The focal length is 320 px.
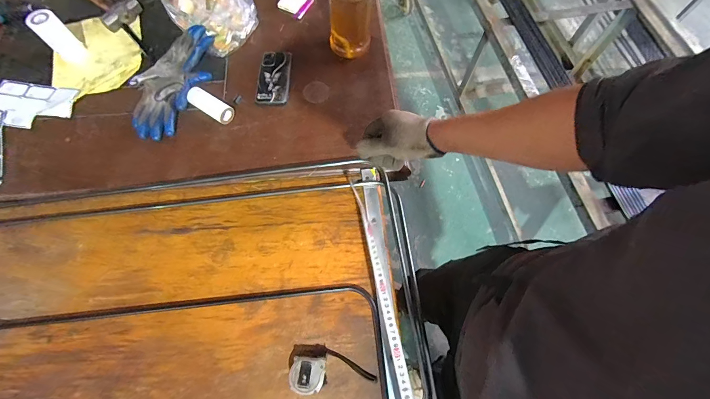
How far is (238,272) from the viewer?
604mm

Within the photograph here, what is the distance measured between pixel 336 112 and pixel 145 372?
0.624 m

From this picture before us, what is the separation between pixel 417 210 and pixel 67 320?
1.203 meters

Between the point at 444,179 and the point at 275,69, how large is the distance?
0.948 metres

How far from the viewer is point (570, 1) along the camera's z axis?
6.646ft

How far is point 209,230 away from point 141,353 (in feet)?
0.768

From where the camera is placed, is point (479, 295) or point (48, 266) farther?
point (48, 266)

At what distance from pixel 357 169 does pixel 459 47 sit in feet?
4.950

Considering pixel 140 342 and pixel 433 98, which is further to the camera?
pixel 433 98

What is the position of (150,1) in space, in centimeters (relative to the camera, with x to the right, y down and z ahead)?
(-55.7, -54.0, 87.6)

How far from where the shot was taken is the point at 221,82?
0.778 metres

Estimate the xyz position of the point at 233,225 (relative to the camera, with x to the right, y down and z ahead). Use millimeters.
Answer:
(-241, 52, 639)

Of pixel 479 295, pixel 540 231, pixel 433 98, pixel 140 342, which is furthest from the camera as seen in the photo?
pixel 433 98

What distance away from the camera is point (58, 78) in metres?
0.803

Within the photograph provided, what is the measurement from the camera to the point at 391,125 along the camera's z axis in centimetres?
54.5

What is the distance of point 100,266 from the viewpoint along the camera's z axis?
23.96 inches

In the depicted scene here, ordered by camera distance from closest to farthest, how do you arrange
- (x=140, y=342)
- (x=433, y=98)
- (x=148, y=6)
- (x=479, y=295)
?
(x=479, y=295), (x=140, y=342), (x=148, y=6), (x=433, y=98)

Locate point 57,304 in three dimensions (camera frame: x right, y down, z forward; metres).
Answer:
(-0.533, 0.189, 0.578)

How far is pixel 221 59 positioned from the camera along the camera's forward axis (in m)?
0.816

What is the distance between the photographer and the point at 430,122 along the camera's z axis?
490 mm

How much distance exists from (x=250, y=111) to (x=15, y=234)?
514mm

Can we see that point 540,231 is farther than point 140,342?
Yes

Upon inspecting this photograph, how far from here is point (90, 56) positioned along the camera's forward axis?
79.4 cm
